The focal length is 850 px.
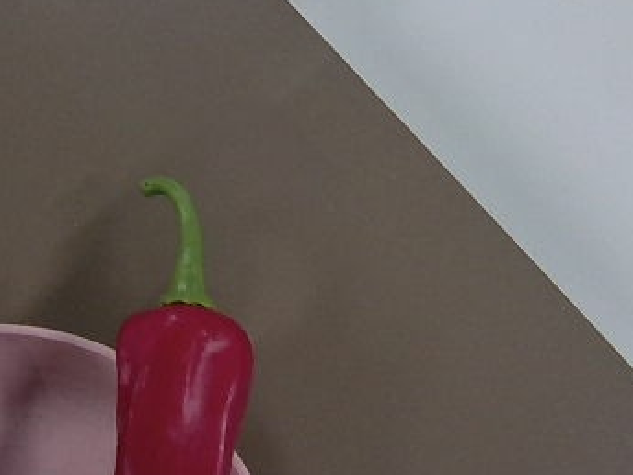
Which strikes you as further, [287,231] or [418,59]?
[418,59]

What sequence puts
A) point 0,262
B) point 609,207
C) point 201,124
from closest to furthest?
point 0,262 → point 201,124 → point 609,207

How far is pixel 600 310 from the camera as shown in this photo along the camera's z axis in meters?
0.427

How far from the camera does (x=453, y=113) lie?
17.22 inches

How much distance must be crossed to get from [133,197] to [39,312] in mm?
54

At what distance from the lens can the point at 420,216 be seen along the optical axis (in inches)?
13.02

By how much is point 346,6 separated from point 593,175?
0.153 m

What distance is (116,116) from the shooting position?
327mm

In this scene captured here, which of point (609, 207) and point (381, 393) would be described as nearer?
point (381, 393)

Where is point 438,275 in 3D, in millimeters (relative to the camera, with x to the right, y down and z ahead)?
(46, 14, 326)

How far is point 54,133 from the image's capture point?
32.2 centimetres

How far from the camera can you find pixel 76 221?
1.036 feet

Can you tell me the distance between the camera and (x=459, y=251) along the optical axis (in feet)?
1.079

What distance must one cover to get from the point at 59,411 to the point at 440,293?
0.144m

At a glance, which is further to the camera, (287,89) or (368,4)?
(368,4)

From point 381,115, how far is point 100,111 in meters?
0.111

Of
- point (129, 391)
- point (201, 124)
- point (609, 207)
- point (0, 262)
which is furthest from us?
point (609, 207)

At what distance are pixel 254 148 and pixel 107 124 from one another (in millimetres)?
58

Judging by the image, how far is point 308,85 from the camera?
1.109 feet

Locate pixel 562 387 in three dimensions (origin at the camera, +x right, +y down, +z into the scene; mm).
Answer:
(89, 55, 321)

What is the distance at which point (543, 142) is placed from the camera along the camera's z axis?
441 millimetres

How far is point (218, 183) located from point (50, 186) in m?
0.063

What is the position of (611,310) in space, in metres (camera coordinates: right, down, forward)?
(0.144, 0.035, 0.428)
